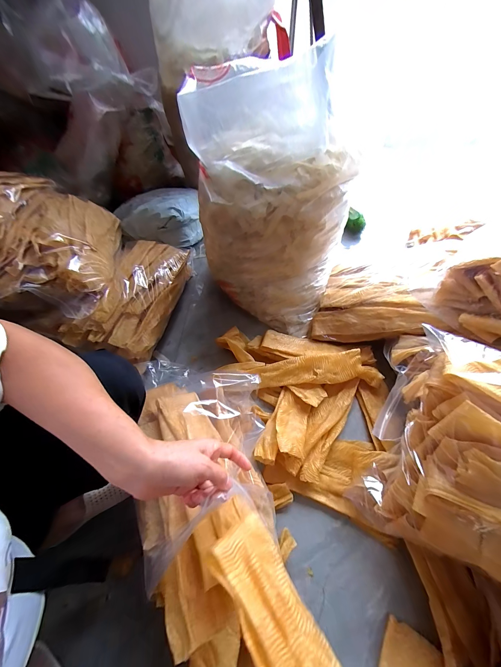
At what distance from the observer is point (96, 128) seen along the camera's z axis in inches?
32.41

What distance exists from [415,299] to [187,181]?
1.093 metres

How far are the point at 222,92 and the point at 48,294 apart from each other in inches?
24.38

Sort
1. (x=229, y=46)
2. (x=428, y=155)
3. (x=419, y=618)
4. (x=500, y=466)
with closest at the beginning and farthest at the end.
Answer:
(x=500, y=466)
(x=419, y=618)
(x=229, y=46)
(x=428, y=155)

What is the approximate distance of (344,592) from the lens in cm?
46.4

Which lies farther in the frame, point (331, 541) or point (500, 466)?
point (331, 541)

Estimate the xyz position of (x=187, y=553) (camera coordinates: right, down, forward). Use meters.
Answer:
(-0.083, 0.291, 0.329)

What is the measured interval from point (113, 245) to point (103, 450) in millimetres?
750

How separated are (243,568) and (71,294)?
691 mm

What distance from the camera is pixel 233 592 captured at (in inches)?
9.89

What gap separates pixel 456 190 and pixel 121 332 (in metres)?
1.459

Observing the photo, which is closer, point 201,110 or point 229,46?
point 201,110

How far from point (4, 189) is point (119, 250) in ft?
0.956

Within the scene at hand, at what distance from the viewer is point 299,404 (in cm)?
63.4

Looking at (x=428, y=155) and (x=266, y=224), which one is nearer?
(x=266, y=224)

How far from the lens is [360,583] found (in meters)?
0.469

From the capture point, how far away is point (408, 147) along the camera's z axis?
40.27 inches

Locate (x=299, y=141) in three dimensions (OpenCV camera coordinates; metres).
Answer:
(0.103, -0.403, 0.523)

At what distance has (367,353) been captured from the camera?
0.668 m

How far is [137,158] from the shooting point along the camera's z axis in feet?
3.367

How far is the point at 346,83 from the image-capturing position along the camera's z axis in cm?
76.8

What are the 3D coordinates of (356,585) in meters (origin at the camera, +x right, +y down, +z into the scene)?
(0.199, 0.474, 0.468)

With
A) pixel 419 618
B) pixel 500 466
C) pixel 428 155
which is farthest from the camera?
pixel 428 155
